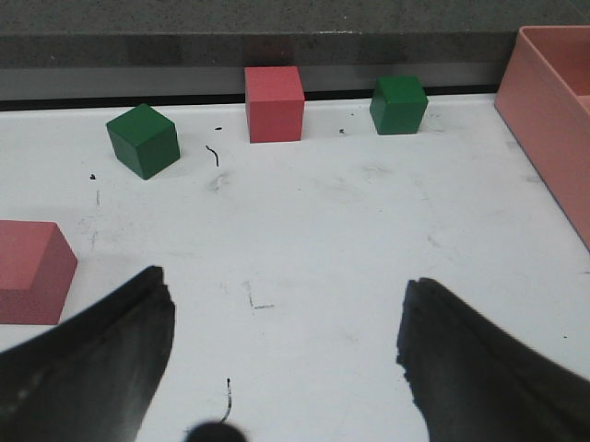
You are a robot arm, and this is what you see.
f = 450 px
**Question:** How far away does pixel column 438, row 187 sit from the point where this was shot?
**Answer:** 495 mm.

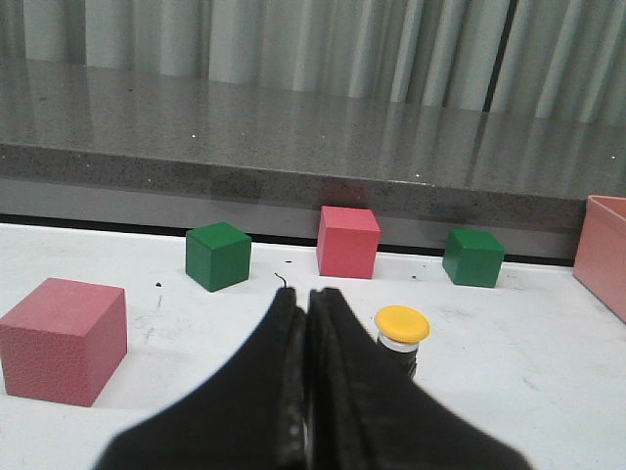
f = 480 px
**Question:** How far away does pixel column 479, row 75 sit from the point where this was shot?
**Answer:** 1162 mm.

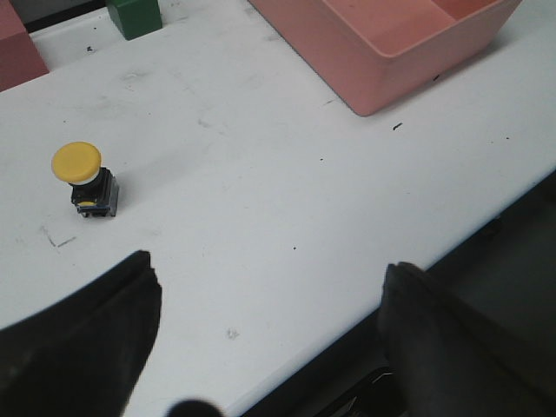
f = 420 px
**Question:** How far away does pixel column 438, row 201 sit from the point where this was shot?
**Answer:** 438 mm.

